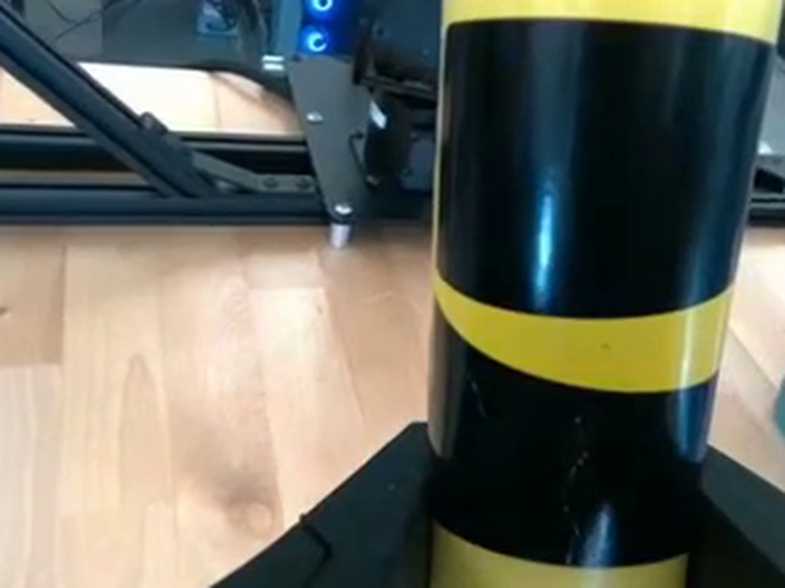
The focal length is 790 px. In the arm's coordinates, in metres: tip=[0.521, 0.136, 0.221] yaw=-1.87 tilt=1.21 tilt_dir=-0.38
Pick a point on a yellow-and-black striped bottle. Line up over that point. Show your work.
Yellow-and-black striped bottle: at (611, 6)
Spot straight below the gripper: (551, 460)
Error right in the picture ≈ -0.012 m, after correcting for the viewing angle (in raw pixels, the point is right of the landing spot)
Error up in the picture ≈ 0.001 m
Picture right, in the arm's axes = (cos(yaw), sin(yaw)) = (cos(-1.87), sin(-1.87)) = (-0.295, -0.956)
Picture up, in the arm's axes = (-sin(yaw), cos(yaw)) = (0.956, -0.295)
Move = error right * picture right + error up * picture up = -0.012 * (-0.295, -0.956) + 0.001 * (0.956, -0.295) = (0.004, 0.011) m
Target = tip + move = (0.521, 0.136) + (0.004, 0.011) = (0.525, 0.147) m
Distance to move = sqrt(0.004^2 + 0.011^2) = 0.012 m
Lined up before moving (within 0.02 m)? 0.012 < 0.02, so yes
